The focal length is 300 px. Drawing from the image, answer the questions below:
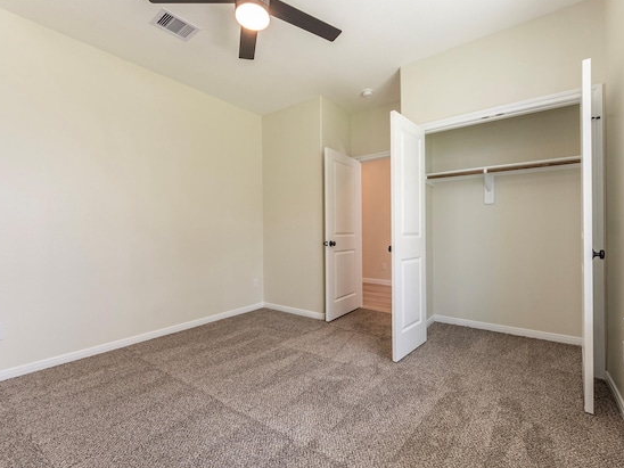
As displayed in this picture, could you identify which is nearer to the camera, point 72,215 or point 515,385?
point 515,385

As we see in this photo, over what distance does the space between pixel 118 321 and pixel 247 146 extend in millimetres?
2522

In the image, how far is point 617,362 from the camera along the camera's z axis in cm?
179

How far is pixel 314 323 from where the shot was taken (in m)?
3.48

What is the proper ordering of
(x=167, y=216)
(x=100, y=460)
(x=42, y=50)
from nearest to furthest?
(x=100, y=460)
(x=42, y=50)
(x=167, y=216)

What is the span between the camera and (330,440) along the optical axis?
1.51 meters

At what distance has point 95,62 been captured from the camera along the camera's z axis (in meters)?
2.69

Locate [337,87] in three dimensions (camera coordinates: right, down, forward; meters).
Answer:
(0.29, -1.66, 3.42)

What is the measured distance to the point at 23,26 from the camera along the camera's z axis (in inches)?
92.2

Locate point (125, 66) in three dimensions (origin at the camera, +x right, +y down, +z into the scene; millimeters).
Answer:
(-1751, -1575, 2886)

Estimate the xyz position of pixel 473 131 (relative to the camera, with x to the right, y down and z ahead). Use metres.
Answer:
(1.70, -1.08, 3.16)

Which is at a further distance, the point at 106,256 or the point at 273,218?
the point at 273,218

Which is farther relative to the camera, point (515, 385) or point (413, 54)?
point (413, 54)

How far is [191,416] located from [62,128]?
2.48 m

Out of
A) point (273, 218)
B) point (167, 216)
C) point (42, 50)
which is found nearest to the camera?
point (42, 50)

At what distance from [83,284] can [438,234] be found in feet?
11.5

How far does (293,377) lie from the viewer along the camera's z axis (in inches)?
86.6

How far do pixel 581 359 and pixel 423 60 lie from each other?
2.86 m

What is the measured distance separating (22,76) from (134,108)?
0.79 meters

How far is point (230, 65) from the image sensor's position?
9.69ft

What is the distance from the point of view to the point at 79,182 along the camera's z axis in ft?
8.58

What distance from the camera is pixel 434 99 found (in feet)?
8.95

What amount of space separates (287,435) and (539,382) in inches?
68.4
